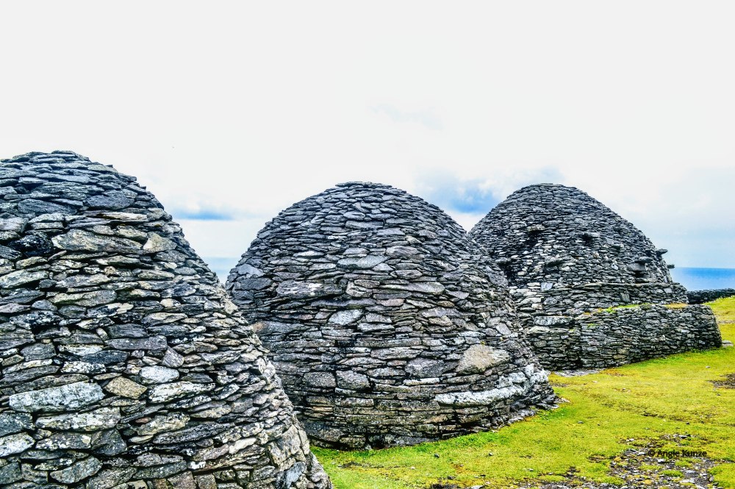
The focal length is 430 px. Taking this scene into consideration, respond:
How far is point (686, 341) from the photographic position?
18.4 metres

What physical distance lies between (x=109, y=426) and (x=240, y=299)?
5.85m

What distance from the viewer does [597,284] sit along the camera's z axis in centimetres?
1795

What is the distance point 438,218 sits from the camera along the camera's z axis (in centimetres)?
1161

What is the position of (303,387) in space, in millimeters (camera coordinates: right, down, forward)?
(-1366, 3079, 9258)

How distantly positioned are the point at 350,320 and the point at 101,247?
17.3ft

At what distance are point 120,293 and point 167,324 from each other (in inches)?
26.7

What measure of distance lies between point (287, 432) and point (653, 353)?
17520 mm

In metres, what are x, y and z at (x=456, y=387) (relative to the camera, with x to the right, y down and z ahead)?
(1.91, 3.06, 9.24)

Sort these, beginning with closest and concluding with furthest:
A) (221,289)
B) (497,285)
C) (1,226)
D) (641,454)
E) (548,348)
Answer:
(1,226), (221,289), (641,454), (497,285), (548,348)

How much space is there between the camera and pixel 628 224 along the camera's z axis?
20.8 meters

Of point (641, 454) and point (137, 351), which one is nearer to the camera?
point (137, 351)

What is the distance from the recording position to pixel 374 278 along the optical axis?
9.80m

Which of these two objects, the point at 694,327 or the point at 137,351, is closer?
the point at 137,351

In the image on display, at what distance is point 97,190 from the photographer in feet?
18.9

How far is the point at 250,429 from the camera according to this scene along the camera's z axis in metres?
5.55

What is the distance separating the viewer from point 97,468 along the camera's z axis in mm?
4621

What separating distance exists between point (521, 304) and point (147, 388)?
15837 mm

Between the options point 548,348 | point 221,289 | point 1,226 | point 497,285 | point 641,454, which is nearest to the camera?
point 1,226

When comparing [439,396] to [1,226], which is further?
[439,396]

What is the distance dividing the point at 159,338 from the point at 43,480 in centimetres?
172

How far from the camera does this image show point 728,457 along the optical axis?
7570 millimetres

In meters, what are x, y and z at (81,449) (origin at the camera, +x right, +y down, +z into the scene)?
(-3.04, 2.18, 4.59)
